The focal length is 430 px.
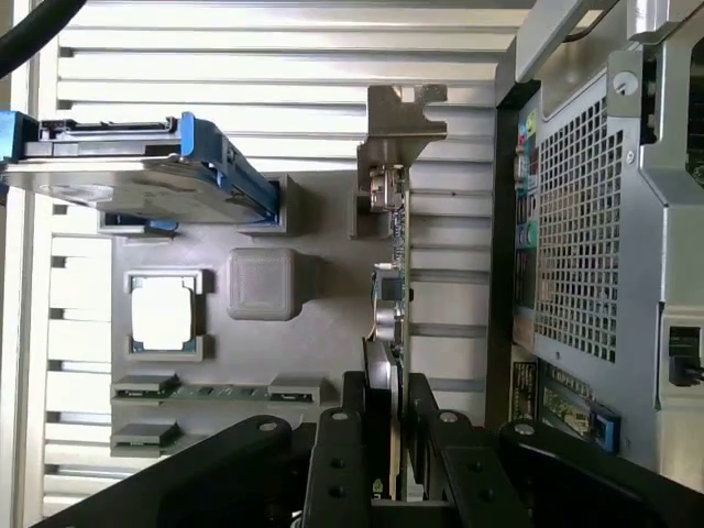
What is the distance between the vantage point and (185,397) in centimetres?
29.2

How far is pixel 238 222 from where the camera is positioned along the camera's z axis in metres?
0.303

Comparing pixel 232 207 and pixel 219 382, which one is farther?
pixel 219 382

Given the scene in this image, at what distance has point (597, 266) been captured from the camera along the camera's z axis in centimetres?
18.3

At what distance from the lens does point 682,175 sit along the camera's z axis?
15.2 centimetres

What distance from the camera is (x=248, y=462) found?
0.302ft

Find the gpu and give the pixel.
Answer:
[398,248]

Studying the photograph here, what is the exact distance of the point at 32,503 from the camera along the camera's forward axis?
330 mm

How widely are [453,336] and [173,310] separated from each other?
0.656ft

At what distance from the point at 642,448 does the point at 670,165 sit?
101 mm

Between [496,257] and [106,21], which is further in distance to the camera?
[106,21]

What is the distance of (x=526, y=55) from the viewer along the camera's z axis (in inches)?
9.45

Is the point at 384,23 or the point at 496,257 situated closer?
the point at 496,257

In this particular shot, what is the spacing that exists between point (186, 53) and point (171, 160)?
0.685 ft

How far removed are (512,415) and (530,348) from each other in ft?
0.208

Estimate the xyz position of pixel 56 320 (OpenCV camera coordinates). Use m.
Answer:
(-0.227, 0.040, 0.329)

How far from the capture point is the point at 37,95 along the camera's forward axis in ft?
1.089

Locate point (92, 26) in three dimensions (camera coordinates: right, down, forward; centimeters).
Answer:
(-19.9, -18.6, 32.9)
